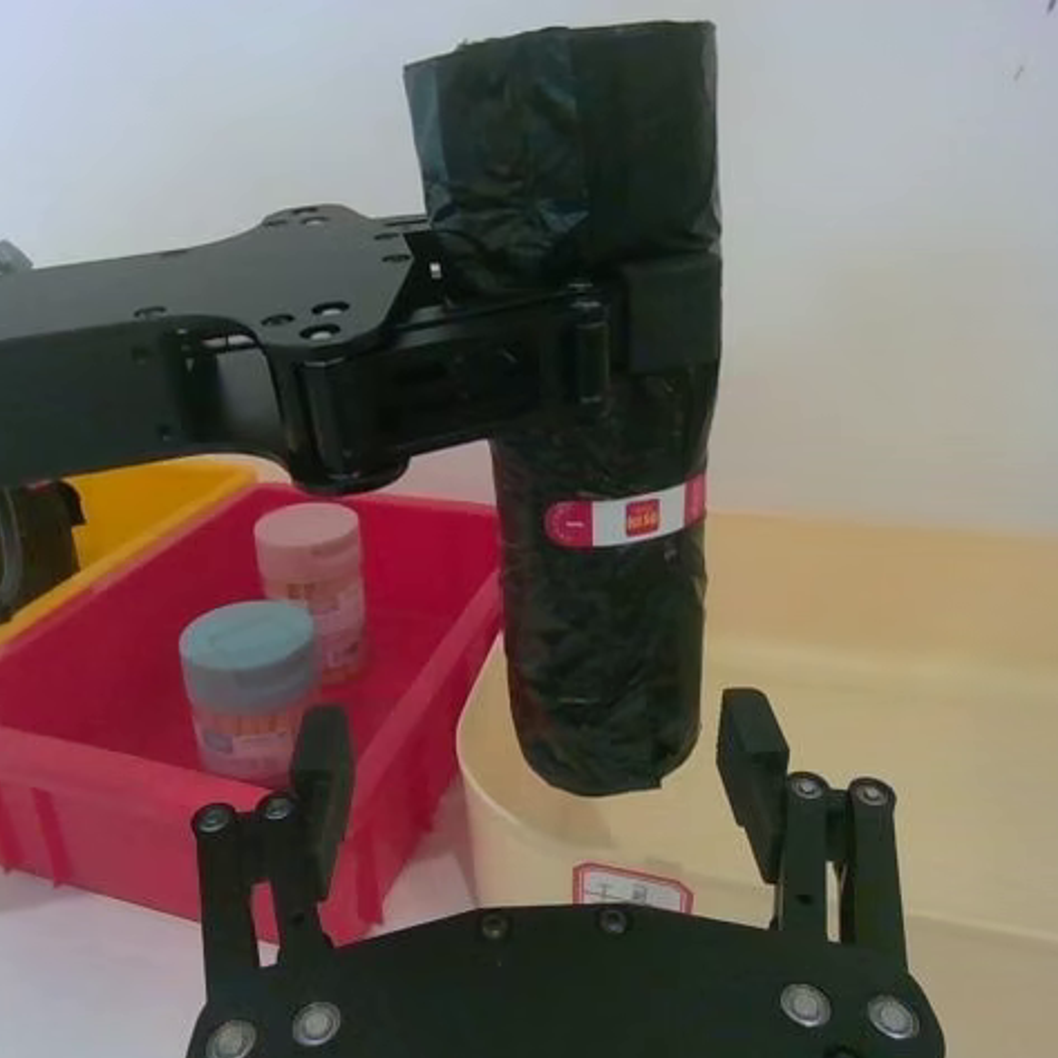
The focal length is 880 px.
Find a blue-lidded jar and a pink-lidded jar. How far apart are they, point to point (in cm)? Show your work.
Blue-lidded jar: at (247, 683), depth ≈ 30.7 cm
Pink-lidded jar: at (314, 584), depth ≈ 40.5 cm
Difference across the image ≈ 2.9 cm
Depth difference = 40.5 - 30.7 = 9.8 cm
Straight-line distance = sqrt(difference across the image^2 + depth difference^2) = sqrt(2.9^2 + 9.8^2) = 10.2 cm
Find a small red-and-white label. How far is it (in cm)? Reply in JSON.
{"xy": [631, 517], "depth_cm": 16.8}
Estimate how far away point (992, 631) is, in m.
0.42
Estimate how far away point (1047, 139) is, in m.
0.37
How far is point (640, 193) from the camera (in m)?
0.14
